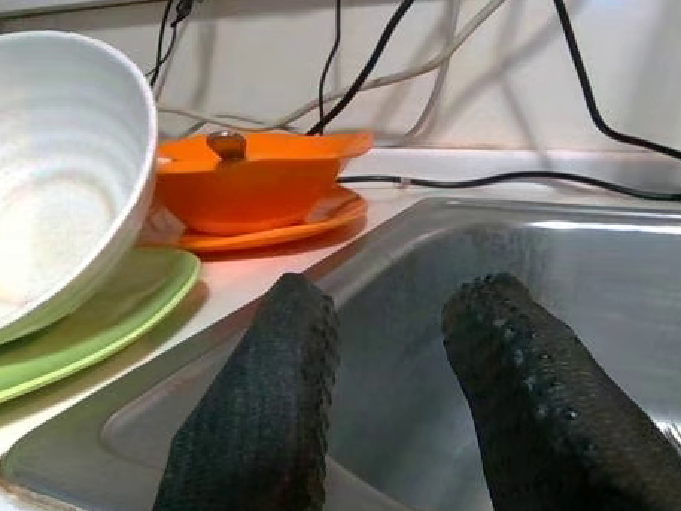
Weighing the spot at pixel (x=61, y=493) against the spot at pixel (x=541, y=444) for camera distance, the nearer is the spot at pixel (x=541, y=444).
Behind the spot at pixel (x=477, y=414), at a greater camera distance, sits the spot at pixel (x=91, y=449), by 0.089 m.
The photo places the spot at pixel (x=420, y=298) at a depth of 0.402 m.
